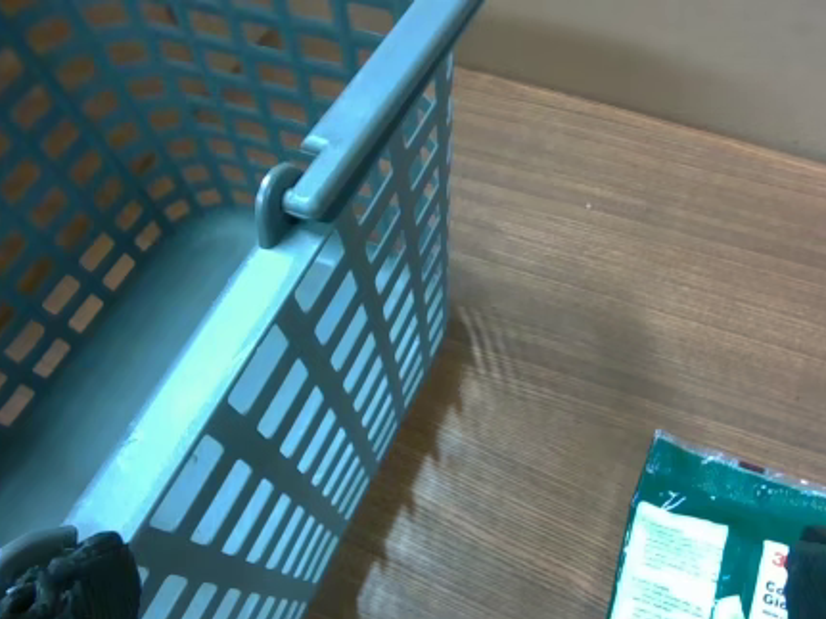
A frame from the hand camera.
Question: How far is it, along the gripper's heading, from the fingertips to the basket at x=138, y=252? [centimeters] Tell me briefly.
Answer: Around 36.7 cm to go.

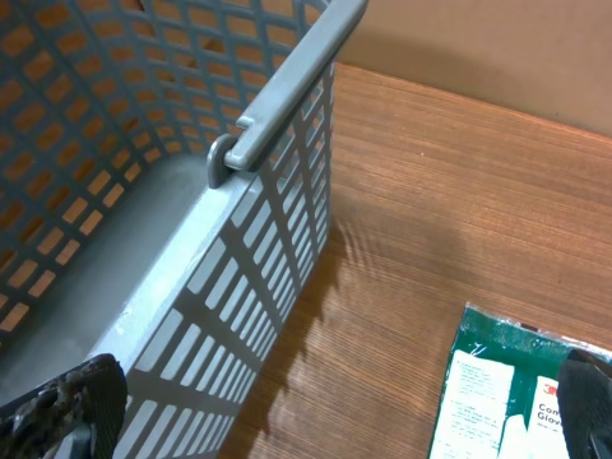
Question: How far is it, along the gripper's heading, from the fingertips to the green packet at x=509, y=390? [centimeters] Tell me briefly.
Answer: Around 18.6 cm to go.

